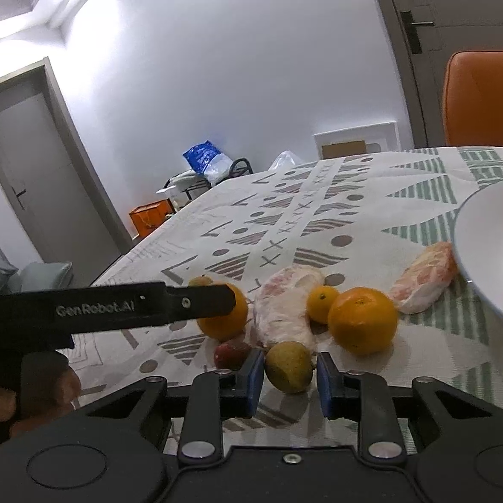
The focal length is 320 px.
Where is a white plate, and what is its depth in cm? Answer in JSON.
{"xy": [491, 261], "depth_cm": 18.0}
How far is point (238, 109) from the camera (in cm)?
168.4
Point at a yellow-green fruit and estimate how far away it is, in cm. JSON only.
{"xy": [289, 367], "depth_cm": 12.8}
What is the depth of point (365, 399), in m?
0.079
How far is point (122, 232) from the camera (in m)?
2.517
